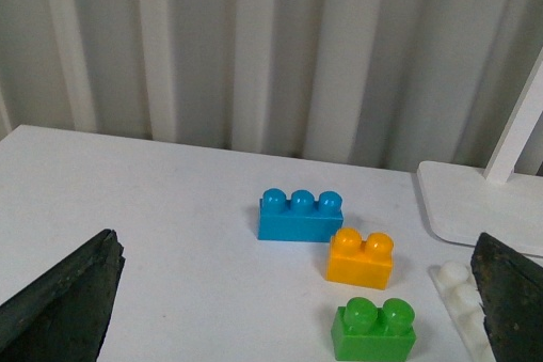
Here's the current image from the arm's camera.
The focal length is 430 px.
What does the yellow block measure across in cm? Roughly is fine.
7cm.
Please tell me the depth of the yellow block as seen from the camera. Give it in cm. Roughly is fine.
44cm.
